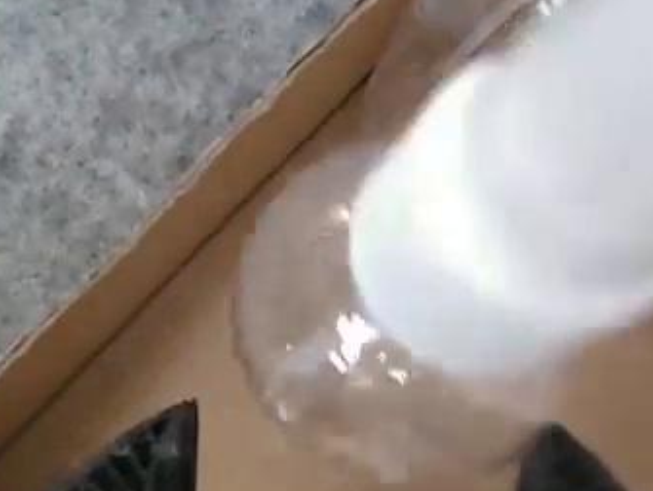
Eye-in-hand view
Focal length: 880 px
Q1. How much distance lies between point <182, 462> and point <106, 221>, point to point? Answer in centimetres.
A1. 8.9 cm

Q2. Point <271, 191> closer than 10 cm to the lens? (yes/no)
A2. No

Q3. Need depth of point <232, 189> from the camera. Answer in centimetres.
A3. 18.3 cm

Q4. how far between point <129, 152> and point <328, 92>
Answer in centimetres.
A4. 4.9 cm

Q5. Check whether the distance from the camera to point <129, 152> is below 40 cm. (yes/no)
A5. Yes

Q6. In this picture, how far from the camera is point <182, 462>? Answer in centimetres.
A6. 12.2 cm

